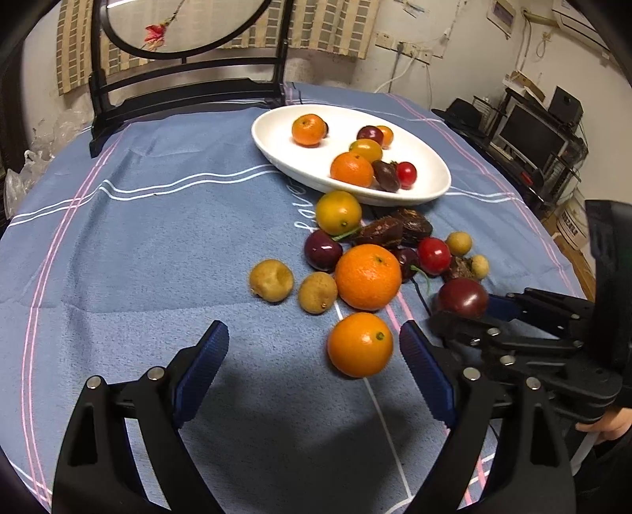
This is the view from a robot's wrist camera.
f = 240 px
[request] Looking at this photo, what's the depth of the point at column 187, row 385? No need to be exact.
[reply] 7 centimeters.
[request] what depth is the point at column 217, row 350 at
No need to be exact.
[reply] 10 centimeters.
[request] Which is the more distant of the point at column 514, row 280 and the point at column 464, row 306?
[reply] The point at column 514, row 280.
